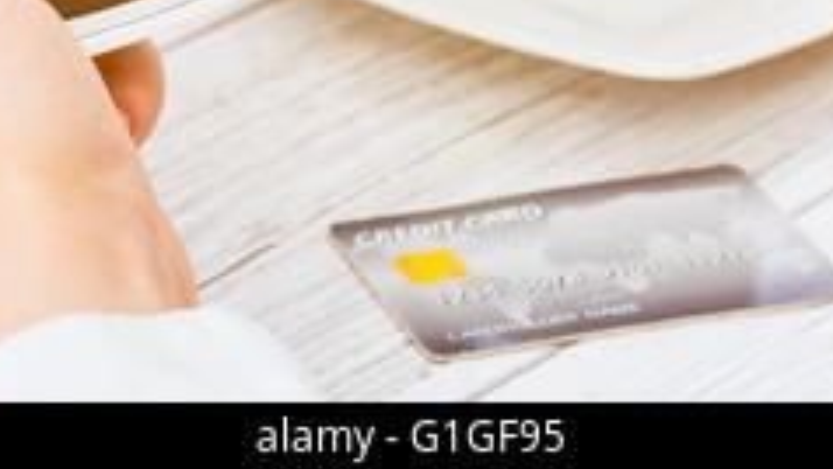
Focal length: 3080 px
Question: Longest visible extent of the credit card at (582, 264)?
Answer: It comes to about 3.1 inches.

